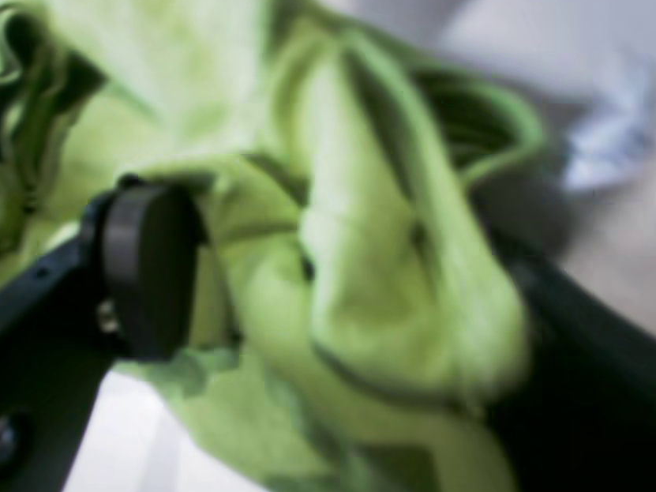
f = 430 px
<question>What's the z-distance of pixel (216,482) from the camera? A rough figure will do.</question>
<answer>14 cm</answer>
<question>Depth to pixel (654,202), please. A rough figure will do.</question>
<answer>10 cm</answer>
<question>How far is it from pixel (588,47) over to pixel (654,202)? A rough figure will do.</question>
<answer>4 cm</answer>
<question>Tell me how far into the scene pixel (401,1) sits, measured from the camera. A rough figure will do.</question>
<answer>13 cm</answer>
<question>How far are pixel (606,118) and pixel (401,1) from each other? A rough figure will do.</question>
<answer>6 cm</answer>
